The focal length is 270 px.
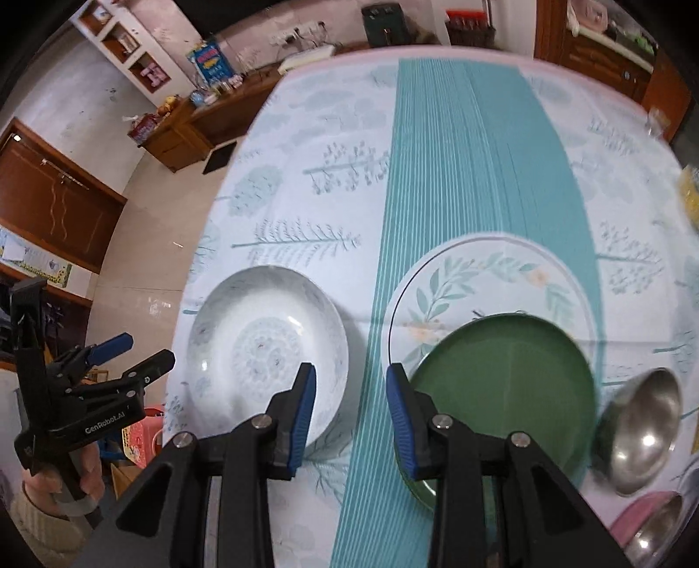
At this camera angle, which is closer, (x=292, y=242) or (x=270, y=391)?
(x=270, y=391)

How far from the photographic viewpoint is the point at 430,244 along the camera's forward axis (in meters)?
0.23

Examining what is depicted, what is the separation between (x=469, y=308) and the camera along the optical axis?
20.9 cm

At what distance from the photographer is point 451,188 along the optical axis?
24.1 cm

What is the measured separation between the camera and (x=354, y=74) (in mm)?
348

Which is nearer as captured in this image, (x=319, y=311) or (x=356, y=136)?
(x=319, y=311)

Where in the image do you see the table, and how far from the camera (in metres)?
[459,153], 0.250 metres

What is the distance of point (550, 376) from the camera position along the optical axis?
6.74 inches

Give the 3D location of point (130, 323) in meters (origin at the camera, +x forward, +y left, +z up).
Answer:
(1.459, 1.605, -0.156)

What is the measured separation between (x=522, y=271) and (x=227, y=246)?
32.4 cm

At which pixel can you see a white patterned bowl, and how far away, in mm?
(267,350), 249 mm

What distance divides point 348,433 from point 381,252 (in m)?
0.16

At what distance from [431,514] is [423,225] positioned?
0.866 feet

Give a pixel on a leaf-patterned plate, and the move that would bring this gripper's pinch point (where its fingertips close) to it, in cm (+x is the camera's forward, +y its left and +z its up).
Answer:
[494, 284], offset (7.8, -12.3, 5.1)

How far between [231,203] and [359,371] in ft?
0.91

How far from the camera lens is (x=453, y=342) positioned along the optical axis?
0.632ft

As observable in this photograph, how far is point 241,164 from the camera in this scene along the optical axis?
344 millimetres

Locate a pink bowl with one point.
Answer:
(647,520)

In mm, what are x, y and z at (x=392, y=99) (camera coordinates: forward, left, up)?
(302, -60, 291)

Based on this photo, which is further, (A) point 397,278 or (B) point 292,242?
(B) point 292,242

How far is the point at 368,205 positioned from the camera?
261mm

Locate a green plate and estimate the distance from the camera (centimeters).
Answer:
(507, 393), 18.1 centimeters
